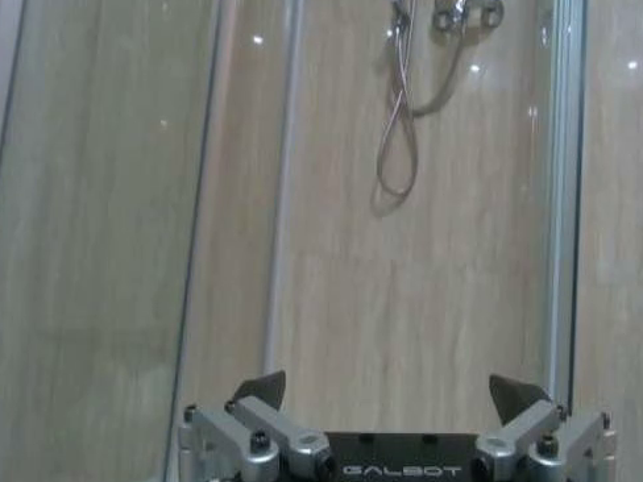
Find the distance between pixel (x=324, y=1) and the camera. (Unit: centimetres)
about 148.3 cm
Say which is nearer to the lens: pixel (x=619, y=73) or pixel (x=115, y=87).
pixel (x=115, y=87)
Along the optical axis, what's the offset from pixel (x=229, y=335) to pixel (x=411, y=327), in centimetres?
about 70.0 cm
whether pixel (x=596, y=385) is farther from the viewer than pixel (x=475, y=131)
nope
